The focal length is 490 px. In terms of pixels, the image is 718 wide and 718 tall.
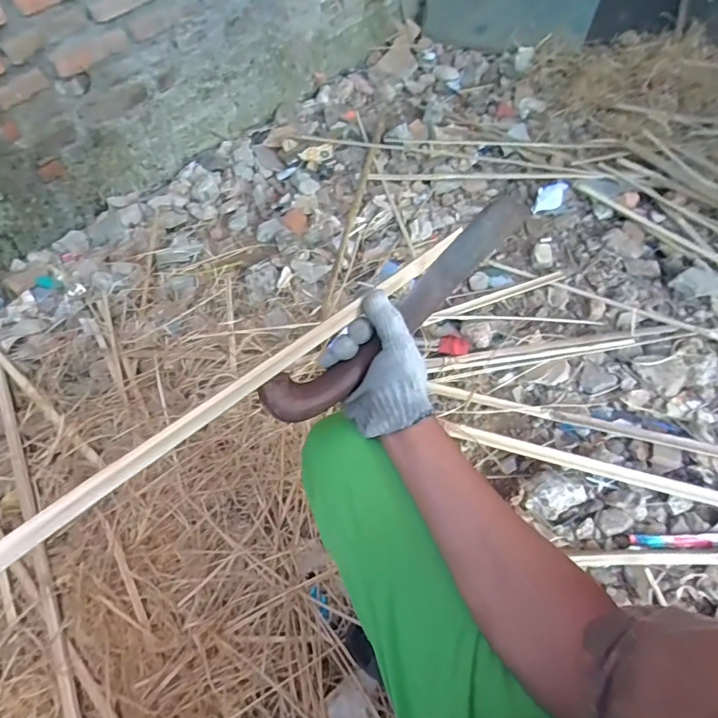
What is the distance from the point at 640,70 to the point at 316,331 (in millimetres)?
1833

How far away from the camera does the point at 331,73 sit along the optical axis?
189.7 cm

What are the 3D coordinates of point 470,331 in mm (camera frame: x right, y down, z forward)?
(246, -61, 1065)

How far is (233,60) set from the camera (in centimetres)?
156.6

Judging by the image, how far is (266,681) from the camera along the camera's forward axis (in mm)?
707

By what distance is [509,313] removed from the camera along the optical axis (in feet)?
3.75

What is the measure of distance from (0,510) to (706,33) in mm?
2527

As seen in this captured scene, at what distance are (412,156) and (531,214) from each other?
0.44 m

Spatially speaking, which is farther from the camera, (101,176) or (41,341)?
(101,176)

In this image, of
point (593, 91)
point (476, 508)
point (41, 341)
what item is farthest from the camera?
point (593, 91)

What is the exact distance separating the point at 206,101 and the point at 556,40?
141.9 cm

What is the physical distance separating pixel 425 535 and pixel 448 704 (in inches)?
5.52

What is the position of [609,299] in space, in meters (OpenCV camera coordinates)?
(0.566, -0.135, 1.099)

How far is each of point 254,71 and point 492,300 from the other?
1.17 m

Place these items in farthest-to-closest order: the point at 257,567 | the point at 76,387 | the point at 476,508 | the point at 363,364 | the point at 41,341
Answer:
the point at 41,341 → the point at 76,387 → the point at 257,567 → the point at 363,364 → the point at 476,508

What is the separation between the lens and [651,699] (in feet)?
0.92

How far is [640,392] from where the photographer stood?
95.4 cm

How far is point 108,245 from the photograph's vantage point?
1369 millimetres

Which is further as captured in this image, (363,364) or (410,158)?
(410,158)

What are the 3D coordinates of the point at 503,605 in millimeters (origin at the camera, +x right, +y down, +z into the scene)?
(120, 204, 402)

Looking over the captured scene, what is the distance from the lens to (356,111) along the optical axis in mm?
1810

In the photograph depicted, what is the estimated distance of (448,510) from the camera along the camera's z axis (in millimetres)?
438

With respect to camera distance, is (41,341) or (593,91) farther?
(593,91)
